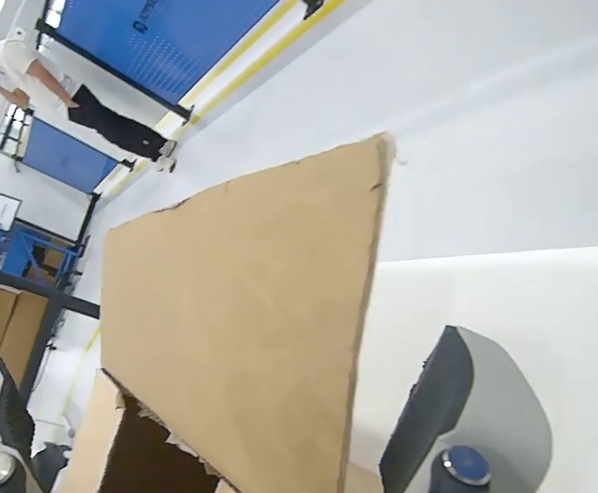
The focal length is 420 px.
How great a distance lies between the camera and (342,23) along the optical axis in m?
2.033

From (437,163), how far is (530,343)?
1.035m

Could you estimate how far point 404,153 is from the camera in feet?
4.417

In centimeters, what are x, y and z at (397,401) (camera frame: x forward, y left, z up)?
(30.6, -7.2, -11.3)

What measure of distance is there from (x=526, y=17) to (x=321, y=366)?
4.642 feet

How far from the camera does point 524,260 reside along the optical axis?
283 mm

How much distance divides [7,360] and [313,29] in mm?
2001

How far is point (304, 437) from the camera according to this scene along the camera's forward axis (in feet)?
0.384

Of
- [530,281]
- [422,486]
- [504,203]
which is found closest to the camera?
[422,486]

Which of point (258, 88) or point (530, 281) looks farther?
point (258, 88)

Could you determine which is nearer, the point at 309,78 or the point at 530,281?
the point at 530,281

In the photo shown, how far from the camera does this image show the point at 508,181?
1035 millimetres

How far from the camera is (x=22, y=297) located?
79.4cm

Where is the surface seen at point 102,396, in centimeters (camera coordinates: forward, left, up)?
(32.5, 16.4, -12.7)

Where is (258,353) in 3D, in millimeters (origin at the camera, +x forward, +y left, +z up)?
(139, 13, -37)

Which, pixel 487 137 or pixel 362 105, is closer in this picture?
pixel 487 137

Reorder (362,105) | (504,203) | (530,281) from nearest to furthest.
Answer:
(530,281) < (504,203) < (362,105)

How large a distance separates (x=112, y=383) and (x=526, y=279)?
0.300 m

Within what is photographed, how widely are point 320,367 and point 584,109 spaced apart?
43.23 inches

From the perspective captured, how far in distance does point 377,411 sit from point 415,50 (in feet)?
4.900

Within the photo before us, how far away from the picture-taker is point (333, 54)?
1.979 metres

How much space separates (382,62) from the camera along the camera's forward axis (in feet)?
5.485

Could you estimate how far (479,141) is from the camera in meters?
1.157
